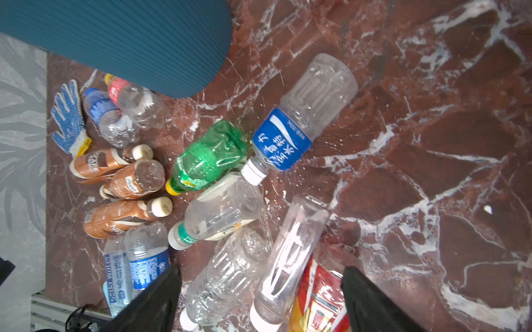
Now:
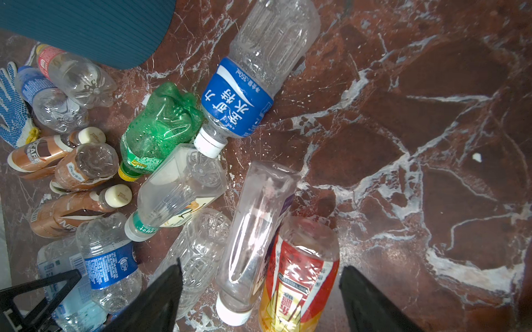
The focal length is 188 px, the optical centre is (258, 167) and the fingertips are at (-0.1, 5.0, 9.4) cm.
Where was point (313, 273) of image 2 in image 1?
[343, 295]
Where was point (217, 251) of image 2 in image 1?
[257, 268]
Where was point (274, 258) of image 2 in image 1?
[308, 279]
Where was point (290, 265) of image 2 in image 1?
[324, 286]
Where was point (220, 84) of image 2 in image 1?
[272, 130]
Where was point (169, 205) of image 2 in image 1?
[213, 222]
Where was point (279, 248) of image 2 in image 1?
[314, 270]
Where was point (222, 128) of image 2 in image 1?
[267, 163]
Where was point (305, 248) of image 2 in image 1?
[337, 273]
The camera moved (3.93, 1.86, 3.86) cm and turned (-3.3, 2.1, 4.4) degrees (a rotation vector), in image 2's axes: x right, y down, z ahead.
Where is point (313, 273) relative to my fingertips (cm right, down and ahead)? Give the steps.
Same point in image 1: (343, 295)
Lens distortion: small
With the camera's turn undone = (343, 295) rotated by (3.3, -2.1, -4.4) degrees = (341, 272)
Disparity in x = 341 - 313 = 28 px
Pixels from centre = 341 - 258 = 83 px
Depth = (focal length × move right - pixels from centre × move ahead) / disparity = (188 × 3.93 - 83 × 3.86) / 28 = (738.84 - 320.38) / 28 = 418.46 / 28 = 14.9 cm
Right of the camera ≈ 4.4 cm
Down from the camera ≈ 7.8 cm
Offset = (right, down, depth) - fingertips = (4.4, 7.8, 14.9) - (-0.1, 5.0, 9.4) = (4.5, 2.8, 5.5) cm
Is that point where the fingertips would close? no
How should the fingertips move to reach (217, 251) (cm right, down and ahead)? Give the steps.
Same point in image 1: (257, 268)
Lens distortion: small
With the camera's turn undone = (257, 268) rotated by (3.3, -2.1, -4.4) degrees = (257, 255)
Disparity in x = 257 - 217 = 40 px
Pixels from centre = 257 - 258 = -1 px
Depth = (focal length × move right - pixels from centre × move ahead) / disparity = (188 × 3.93 - (-1) × 3.86) / 40 = (738.84 - (-3.86)) / 40 = 742.7 / 40 = 18.6 cm
Right of the camera ≈ -4.1 cm
Down from the camera ≈ 7.8 cm
Offset = (right, down, depth) - fingertips = (-4.1, 7.8, 18.6) - (-0.1, 5.0, 9.4) = (-4.0, 2.8, 9.2) cm
Is that point where the fingertips would close? no
